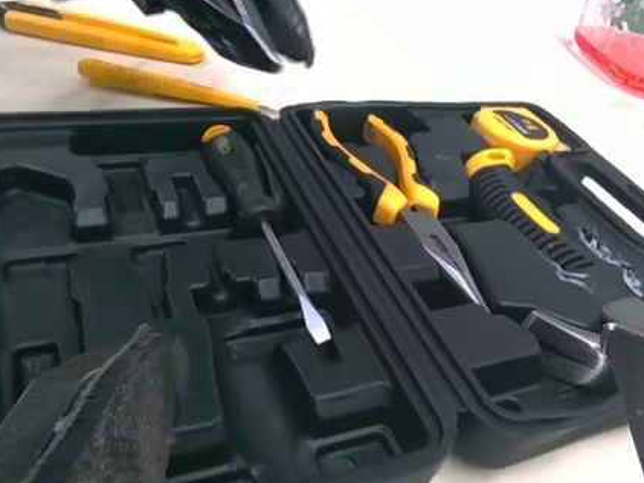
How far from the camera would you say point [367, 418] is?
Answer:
0.201 metres, roughly.
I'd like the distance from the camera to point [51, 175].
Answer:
The depth is 0.277 metres.
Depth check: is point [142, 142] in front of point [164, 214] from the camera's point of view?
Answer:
No.
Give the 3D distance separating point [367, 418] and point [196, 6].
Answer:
The distance is about 0.175 metres.
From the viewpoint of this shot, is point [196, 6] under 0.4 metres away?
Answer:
Yes.
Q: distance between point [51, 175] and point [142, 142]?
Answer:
Roughly 0.053 metres.
